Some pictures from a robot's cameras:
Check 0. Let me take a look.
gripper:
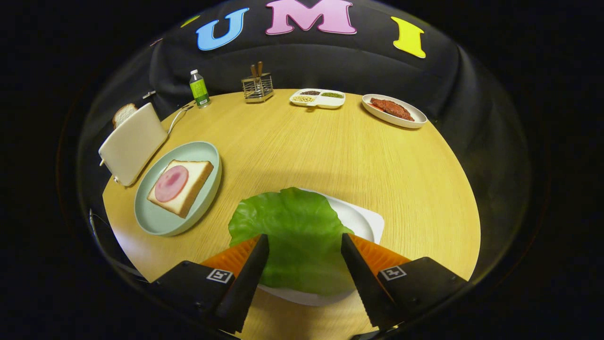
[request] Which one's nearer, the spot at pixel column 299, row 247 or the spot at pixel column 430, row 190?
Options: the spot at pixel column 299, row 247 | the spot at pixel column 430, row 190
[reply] the spot at pixel column 299, row 247
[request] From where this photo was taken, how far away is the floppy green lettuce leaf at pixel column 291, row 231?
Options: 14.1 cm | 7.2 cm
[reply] 14.1 cm
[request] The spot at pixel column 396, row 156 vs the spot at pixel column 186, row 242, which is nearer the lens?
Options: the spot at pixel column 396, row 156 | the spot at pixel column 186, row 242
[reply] the spot at pixel column 186, row 242
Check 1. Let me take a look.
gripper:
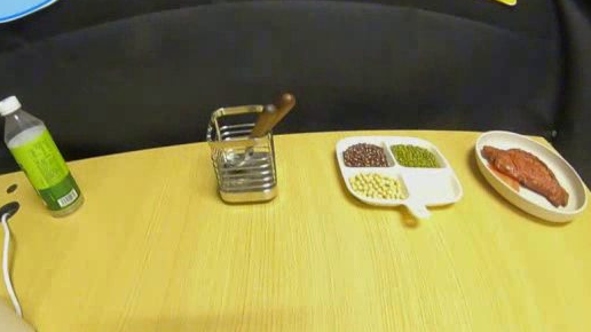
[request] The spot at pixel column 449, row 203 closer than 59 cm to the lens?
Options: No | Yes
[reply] Yes
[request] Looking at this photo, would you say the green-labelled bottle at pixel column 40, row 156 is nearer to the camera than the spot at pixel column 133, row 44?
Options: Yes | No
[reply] Yes
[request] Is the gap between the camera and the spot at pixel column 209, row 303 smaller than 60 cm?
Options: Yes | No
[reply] Yes
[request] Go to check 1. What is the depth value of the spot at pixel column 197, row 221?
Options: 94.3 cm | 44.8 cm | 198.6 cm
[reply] 44.8 cm
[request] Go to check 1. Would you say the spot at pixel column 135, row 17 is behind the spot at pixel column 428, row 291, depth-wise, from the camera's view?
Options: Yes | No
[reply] Yes
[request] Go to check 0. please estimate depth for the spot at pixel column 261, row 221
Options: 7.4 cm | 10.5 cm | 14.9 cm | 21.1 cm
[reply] 14.9 cm
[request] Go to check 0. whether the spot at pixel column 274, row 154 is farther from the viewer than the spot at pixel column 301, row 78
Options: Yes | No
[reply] No
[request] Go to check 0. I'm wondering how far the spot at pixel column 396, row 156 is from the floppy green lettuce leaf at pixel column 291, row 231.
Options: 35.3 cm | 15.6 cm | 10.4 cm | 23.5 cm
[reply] 23.5 cm
